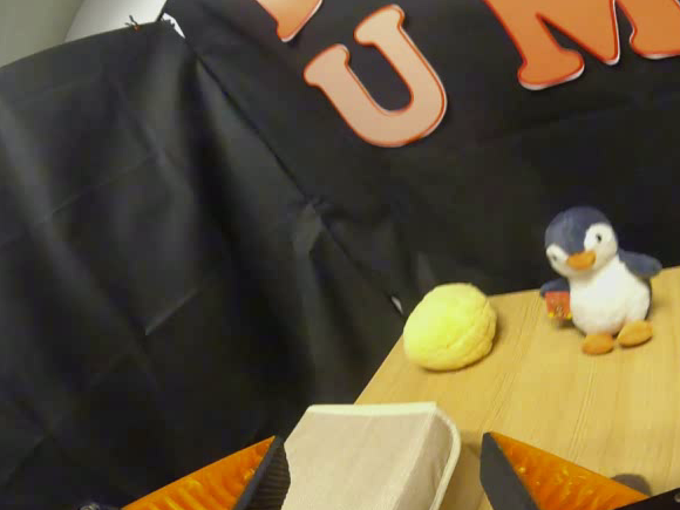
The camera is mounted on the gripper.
Q: Reading this image like a line of Arabic text, which would you reach first, the penguin toy or the yellow round plush?
A: the penguin toy
Q: Would shoving the yellow round plush leftward bring it closer to the middle of the picture?
A: yes
Q: Which way should a virtual pan shift the view, left or right, so that the penguin toy drifts toward the centre?
A: right
